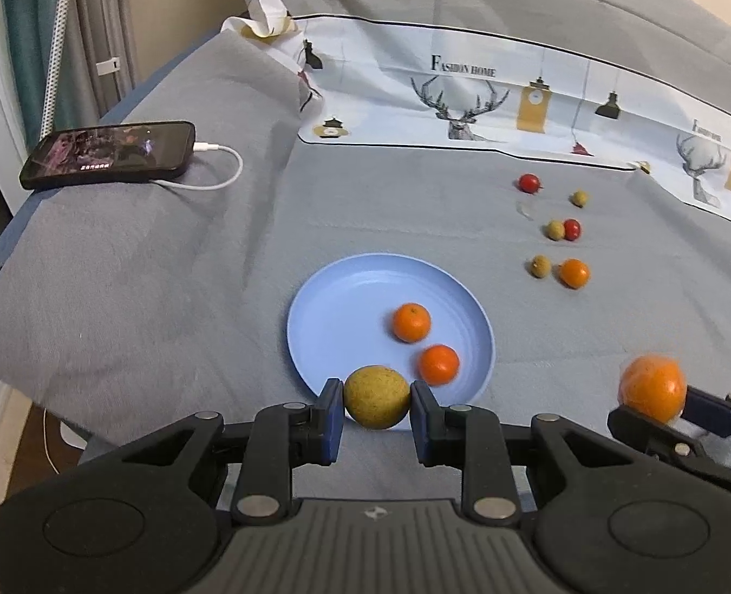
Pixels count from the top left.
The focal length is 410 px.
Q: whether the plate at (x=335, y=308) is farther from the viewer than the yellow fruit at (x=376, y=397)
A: Yes.
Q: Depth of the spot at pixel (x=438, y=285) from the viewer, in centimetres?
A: 42.6 centimetres.
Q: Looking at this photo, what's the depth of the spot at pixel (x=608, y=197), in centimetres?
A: 60.0 centimetres.
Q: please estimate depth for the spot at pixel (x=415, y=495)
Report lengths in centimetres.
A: 30.7 centimetres.
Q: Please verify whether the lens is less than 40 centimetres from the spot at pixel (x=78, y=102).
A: No.
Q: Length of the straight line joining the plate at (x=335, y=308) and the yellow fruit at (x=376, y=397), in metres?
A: 0.275 metres.
